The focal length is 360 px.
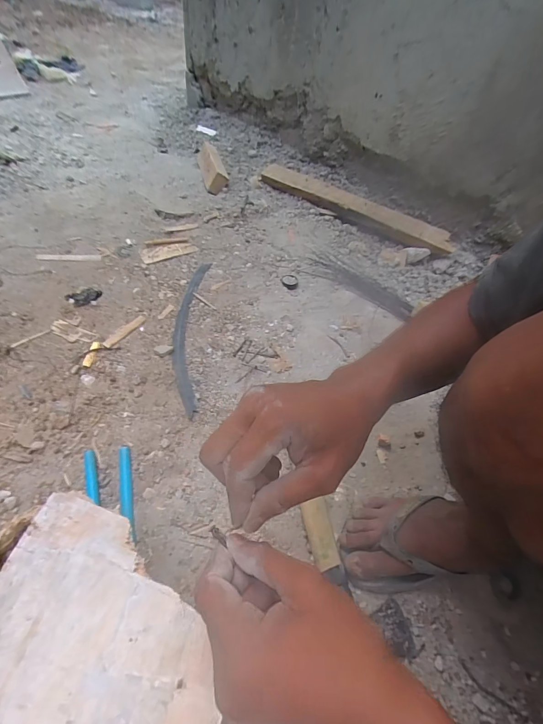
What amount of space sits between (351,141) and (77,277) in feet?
2.810

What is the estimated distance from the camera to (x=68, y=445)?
20.77 inches

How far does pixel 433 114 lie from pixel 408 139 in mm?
72

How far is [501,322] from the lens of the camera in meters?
0.299

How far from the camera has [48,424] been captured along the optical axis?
1.777 feet

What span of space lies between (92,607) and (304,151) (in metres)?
1.328

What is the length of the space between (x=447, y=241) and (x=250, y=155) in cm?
79.9

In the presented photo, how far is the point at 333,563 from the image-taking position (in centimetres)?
43.3

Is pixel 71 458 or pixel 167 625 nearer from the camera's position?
pixel 167 625

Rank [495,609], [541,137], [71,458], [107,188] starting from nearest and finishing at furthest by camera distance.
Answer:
[495,609], [71,458], [541,137], [107,188]

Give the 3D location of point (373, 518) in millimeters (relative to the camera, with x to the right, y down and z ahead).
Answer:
(134, 204, 465)

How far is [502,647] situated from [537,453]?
431 millimetres

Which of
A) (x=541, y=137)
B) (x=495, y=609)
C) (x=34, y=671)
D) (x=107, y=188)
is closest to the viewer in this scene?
(x=34, y=671)

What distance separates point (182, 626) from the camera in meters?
0.300

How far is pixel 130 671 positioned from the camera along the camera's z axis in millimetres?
288

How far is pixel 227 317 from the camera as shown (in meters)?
0.732

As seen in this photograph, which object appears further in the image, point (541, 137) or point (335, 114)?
point (335, 114)

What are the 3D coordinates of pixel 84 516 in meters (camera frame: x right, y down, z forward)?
(-0.196, 0.162, 0.372)

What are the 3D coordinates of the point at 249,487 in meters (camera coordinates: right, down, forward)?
(-0.014, 0.079, 0.223)

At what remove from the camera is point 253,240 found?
2.957 ft

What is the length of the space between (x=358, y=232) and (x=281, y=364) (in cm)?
55.9

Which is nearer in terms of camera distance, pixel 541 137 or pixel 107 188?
pixel 541 137

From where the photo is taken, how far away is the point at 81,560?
34.4cm
